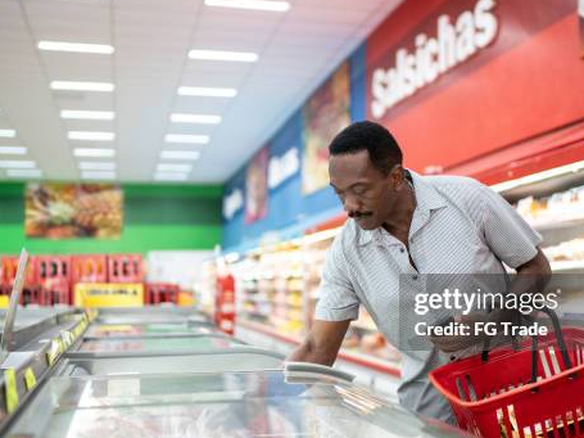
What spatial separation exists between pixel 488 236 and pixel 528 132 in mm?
3733

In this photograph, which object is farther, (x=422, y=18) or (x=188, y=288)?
(x=188, y=288)

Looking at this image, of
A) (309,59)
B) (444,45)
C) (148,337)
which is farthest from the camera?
(309,59)

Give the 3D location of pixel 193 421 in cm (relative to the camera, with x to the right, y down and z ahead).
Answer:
(-20, 42, 153)

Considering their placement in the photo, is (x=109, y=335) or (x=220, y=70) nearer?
(x=109, y=335)

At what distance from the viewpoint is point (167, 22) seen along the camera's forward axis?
8.50 m

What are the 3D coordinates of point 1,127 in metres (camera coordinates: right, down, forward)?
(-5.23, -1.64, 13.67)

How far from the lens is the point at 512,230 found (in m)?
2.06

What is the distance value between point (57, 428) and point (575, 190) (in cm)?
392

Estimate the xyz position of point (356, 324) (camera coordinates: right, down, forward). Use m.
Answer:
(0.75, 1.24, 8.67)

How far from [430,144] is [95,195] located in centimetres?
1494

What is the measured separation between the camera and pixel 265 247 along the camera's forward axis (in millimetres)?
12903

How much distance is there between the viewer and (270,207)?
15.1 metres

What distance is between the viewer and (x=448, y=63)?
6811 mm

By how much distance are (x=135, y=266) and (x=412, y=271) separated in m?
8.51

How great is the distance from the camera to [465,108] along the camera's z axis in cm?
655

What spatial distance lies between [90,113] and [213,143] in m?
3.14

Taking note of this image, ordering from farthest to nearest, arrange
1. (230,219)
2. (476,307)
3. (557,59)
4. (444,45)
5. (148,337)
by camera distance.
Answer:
(230,219) → (444,45) → (557,59) → (148,337) → (476,307)

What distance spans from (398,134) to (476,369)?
20.7ft

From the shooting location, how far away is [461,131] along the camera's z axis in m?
6.66

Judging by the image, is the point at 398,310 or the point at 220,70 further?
the point at 220,70

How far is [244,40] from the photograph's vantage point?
9.14 metres

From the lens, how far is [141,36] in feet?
29.5
